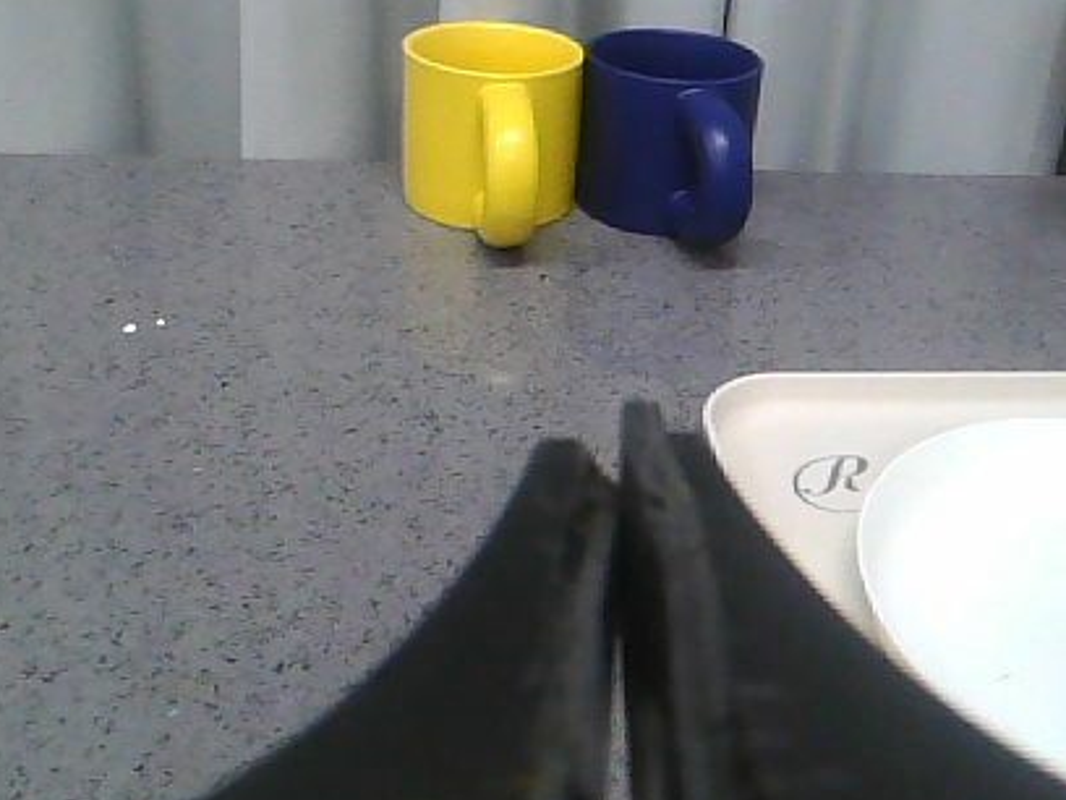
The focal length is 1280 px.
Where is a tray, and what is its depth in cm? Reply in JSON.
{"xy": [800, 443], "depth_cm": 46.9}
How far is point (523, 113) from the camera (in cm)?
57.7
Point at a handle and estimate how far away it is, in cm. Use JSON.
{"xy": [706, 210], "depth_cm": 58.2}
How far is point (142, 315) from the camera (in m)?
0.526
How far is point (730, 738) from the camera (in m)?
0.072
